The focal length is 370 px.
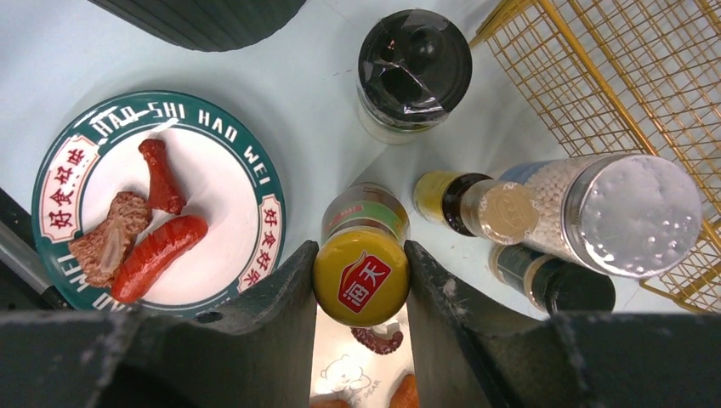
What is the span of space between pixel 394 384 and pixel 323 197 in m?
0.173

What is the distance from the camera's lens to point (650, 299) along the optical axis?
317 mm

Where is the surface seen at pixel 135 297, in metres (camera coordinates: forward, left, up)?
(0.291, 0.183, -0.074)

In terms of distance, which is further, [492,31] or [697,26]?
[697,26]

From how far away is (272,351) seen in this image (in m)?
0.070

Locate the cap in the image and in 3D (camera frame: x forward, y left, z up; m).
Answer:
(360, 275), at (0.117, 0.001, -0.022)

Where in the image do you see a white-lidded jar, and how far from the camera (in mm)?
(630,213), 161 mm

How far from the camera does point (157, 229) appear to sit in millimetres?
284

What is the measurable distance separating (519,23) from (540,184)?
173 millimetres

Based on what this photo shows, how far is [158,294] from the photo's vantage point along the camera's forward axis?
11.95 inches

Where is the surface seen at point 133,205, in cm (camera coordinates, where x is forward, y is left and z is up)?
(29.4, 18.6, 0.0)

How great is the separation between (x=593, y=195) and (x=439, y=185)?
0.084m

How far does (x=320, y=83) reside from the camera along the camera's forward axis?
0.302 metres

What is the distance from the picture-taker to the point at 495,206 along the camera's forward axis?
0.159 m

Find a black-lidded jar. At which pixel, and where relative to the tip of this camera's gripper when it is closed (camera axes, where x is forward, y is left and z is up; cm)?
(414,69), offset (4.0, -2.7, 8.8)

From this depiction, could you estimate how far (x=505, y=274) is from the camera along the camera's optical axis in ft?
0.937

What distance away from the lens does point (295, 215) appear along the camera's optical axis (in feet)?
1.014

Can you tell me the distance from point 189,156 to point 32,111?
13.8 cm

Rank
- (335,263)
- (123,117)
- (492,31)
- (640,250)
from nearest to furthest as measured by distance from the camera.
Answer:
(335,263) < (640,250) < (492,31) < (123,117)

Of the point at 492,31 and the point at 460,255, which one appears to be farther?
the point at 460,255
